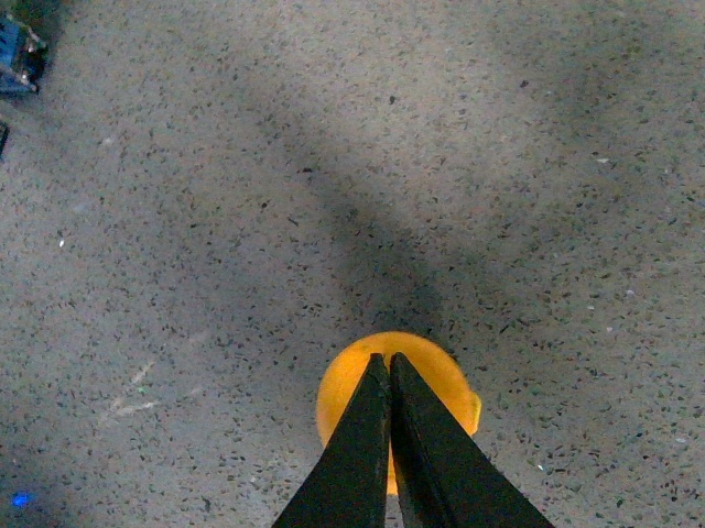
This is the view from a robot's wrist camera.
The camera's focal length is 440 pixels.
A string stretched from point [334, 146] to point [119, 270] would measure 11.2 centimeters.
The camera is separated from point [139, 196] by 20.3 centimeters.
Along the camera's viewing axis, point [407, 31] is 19.5 centimeters out.
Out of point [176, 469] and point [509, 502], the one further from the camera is point [176, 469].
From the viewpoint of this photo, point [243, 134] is 20.0 centimeters away.
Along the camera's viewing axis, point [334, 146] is 19.1 centimeters out.
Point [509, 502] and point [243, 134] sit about 18.3 centimeters from each other.
